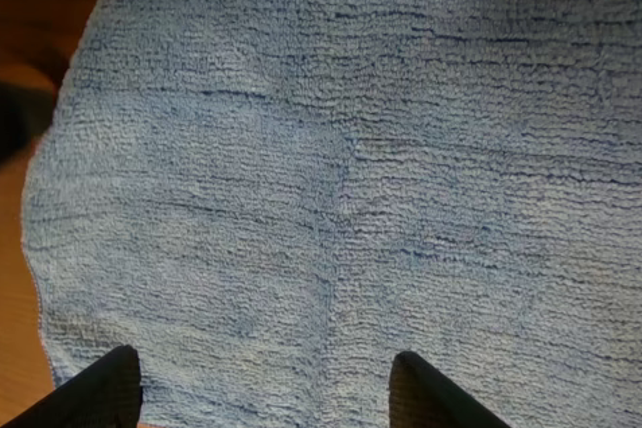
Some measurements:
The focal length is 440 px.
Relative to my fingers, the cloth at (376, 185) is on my right.
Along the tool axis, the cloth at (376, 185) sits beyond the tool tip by 4 inches.
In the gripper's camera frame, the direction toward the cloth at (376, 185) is up.
